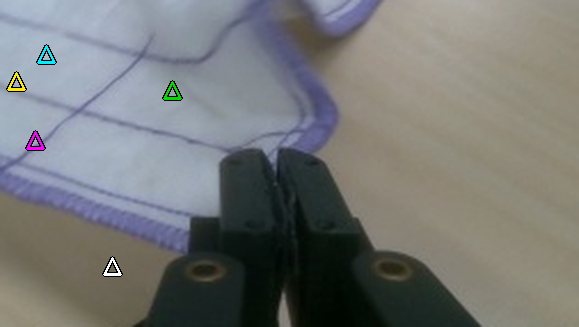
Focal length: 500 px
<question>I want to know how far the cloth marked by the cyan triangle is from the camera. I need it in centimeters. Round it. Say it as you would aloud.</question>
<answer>twenty centimetres</answer>
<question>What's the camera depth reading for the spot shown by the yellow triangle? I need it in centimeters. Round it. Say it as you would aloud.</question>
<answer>nineteen centimetres</answer>
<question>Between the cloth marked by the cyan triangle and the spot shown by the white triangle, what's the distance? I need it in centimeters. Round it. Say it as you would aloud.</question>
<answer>ten centimetres</answer>
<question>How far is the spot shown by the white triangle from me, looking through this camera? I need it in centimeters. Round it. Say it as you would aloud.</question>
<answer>seventeen centimetres</answer>
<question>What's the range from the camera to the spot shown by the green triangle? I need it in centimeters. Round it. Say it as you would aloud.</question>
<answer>nineteen centimetres</answer>
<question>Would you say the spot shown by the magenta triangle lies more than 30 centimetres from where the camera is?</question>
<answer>no</answer>
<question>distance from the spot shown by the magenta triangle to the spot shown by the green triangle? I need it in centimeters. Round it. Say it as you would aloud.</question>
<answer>six centimetres</answer>
